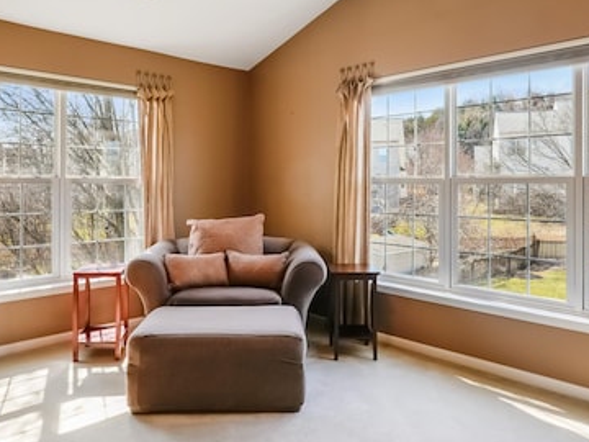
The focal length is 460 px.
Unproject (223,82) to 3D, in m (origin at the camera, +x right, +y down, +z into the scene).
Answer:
(-0.75, -1.43, 4.61)

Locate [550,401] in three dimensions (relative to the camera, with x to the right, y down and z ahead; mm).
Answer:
(1490, 1053, 2812)

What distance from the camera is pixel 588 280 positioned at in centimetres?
294

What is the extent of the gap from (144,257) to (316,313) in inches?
72.9

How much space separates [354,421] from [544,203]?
1.87 m

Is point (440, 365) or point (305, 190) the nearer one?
point (440, 365)

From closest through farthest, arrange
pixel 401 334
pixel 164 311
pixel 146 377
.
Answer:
1. pixel 146 377
2. pixel 164 311
3. pixel 401 334

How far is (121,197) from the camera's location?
400 centimetres

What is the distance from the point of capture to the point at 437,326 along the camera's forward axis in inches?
138

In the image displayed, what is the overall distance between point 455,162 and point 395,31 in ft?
3.72

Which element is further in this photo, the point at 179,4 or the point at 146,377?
the point at 179,4

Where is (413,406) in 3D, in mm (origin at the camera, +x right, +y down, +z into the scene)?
(672, 1062, 2712)

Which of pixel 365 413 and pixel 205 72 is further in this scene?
pixel 205 72

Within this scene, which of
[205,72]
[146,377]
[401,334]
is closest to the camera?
[146,377]

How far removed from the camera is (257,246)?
383 cm

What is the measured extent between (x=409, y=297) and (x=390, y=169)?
1.06m

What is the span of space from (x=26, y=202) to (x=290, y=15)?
271cm

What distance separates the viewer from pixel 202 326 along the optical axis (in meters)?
2.65

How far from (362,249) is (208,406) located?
6.08 feet

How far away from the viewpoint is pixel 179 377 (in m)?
2.52

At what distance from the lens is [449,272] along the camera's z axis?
3.56 metres

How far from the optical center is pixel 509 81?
321 cm

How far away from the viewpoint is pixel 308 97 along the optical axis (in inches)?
167
